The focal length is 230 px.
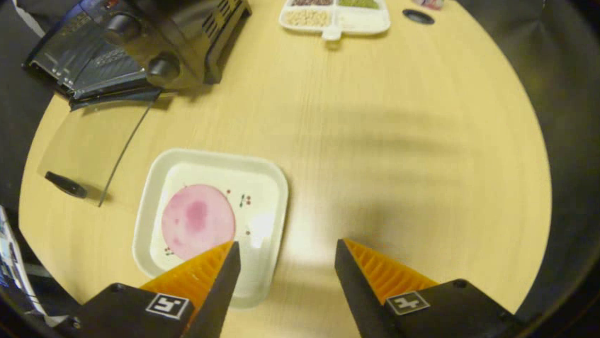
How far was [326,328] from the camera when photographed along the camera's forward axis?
159 mm

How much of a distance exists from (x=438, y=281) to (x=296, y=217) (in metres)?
0.157

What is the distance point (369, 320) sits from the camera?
0.244 ft

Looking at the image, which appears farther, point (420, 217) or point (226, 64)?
point (226, 64)

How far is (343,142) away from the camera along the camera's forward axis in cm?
21.2

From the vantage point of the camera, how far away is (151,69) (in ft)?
0.580

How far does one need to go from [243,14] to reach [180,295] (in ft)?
1.400

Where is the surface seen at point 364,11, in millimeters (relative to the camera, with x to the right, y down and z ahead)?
(104, -263, 257)

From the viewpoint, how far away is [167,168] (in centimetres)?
22.4

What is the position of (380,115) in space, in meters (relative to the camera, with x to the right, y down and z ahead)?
(0.081, -0.060, 0.216)

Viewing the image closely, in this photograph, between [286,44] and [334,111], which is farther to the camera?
[286,44]

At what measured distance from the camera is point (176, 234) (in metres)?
0.199

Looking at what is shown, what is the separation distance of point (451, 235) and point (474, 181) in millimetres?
66

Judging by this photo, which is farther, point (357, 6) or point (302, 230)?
point (357, 6)

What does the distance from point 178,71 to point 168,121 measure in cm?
7.8

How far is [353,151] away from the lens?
8.19 inches

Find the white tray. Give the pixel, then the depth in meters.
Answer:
[263,194], 0.203 meters

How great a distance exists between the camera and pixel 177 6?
0.141 metres
